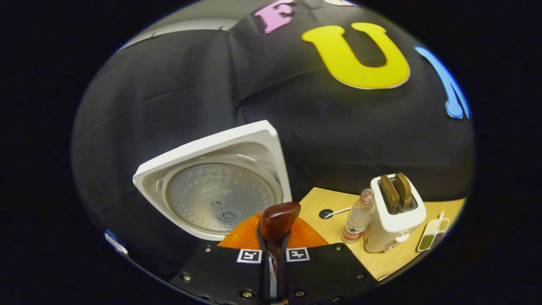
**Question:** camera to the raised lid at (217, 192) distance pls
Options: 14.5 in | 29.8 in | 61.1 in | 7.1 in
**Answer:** 7.1 in

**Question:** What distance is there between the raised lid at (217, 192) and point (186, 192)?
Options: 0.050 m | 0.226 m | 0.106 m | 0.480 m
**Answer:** 0.050 m

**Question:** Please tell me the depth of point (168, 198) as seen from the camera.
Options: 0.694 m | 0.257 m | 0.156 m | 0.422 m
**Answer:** 0.156 m

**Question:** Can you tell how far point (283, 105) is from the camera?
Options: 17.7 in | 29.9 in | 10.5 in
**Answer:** 17.7 in

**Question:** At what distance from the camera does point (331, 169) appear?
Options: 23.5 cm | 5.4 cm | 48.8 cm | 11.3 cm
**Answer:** 48.8 cm

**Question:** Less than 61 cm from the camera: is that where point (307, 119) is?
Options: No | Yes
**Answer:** Yes

